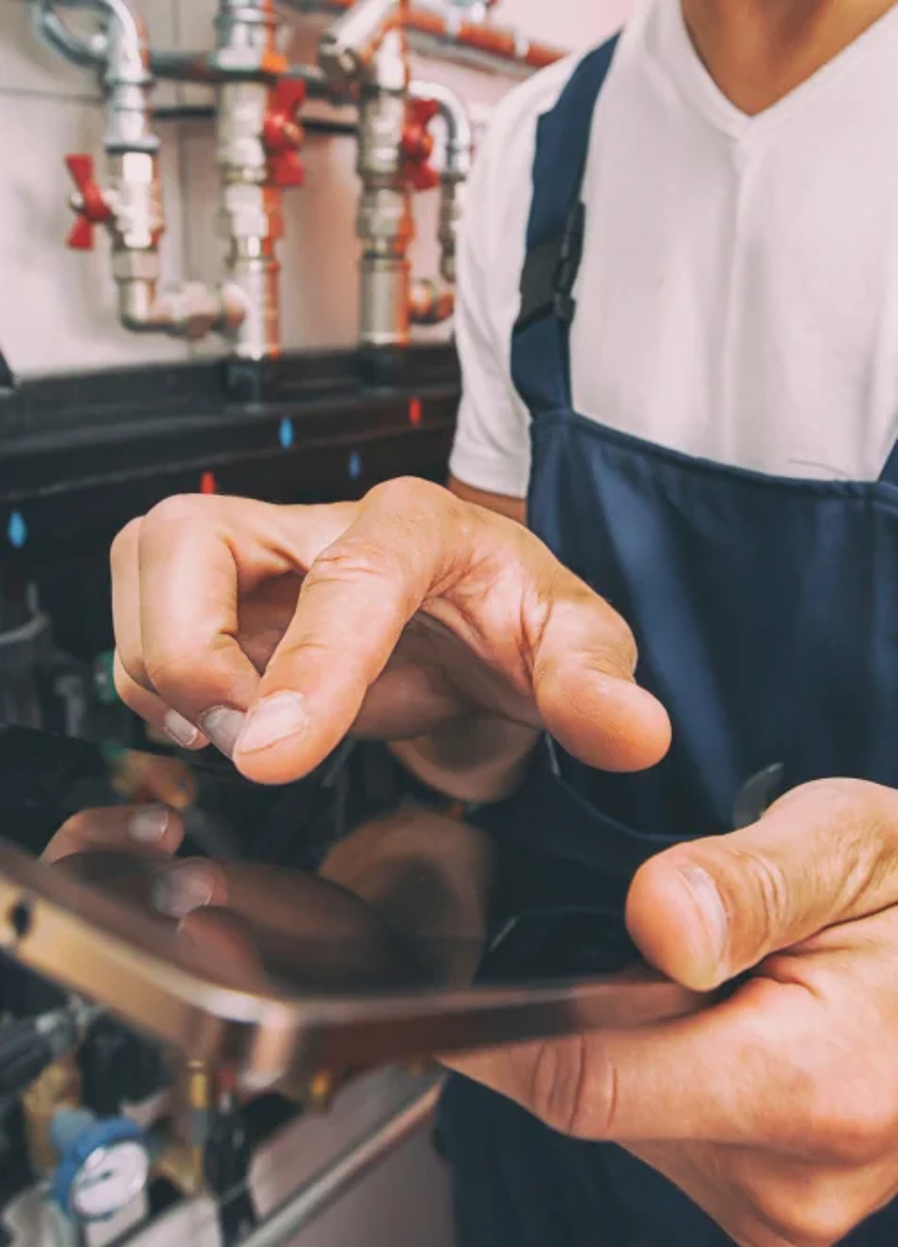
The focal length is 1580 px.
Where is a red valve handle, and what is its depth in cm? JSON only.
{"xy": [285, 132], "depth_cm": 90.0}
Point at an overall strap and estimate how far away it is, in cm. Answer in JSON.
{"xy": [555, 239], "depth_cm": 77.3}
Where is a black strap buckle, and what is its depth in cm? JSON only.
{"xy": [553, 273], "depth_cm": 77.0}
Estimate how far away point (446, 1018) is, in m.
0.46
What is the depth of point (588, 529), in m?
0.77
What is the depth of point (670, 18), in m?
0.75
